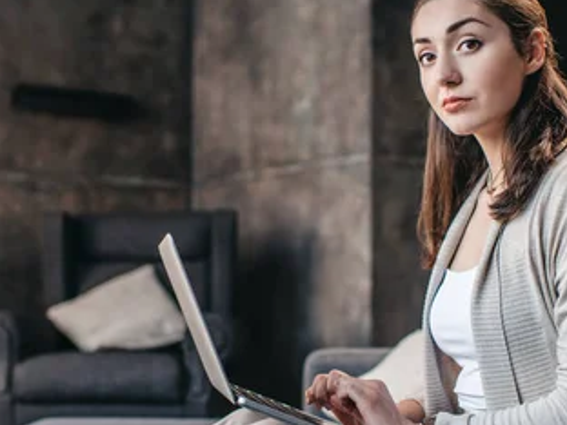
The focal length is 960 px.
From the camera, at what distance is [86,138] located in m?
5.07

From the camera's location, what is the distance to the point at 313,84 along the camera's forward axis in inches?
183

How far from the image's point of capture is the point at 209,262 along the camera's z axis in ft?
14.4

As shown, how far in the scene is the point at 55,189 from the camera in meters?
4.97

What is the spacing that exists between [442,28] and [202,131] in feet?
12.9

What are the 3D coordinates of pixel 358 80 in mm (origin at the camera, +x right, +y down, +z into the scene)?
(344, -600, 4408)

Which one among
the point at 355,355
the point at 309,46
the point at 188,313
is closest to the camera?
the point at 188,313

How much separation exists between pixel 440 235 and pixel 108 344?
2542mm

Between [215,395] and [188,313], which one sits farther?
[215,395]

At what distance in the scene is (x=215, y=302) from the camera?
4.29 m

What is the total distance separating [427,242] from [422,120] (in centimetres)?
278

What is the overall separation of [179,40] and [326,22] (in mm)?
1137

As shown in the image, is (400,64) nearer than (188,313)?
No

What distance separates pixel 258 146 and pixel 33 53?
1.26m

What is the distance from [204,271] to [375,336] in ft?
2.74

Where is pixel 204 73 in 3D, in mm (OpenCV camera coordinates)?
(-439, -770, 5360)

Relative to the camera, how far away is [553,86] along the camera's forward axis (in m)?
1.49

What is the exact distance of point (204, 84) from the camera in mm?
5361

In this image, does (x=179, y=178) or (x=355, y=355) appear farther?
(x=179, y=178)

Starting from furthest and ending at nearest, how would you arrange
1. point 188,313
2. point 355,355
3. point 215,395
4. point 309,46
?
point 309,46 → point 215,395 → point 355,355 → point 188,313

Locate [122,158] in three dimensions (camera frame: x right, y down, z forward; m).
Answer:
(-0.86, -0.29, 5.16)

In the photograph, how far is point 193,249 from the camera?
173 inches

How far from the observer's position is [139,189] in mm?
5208
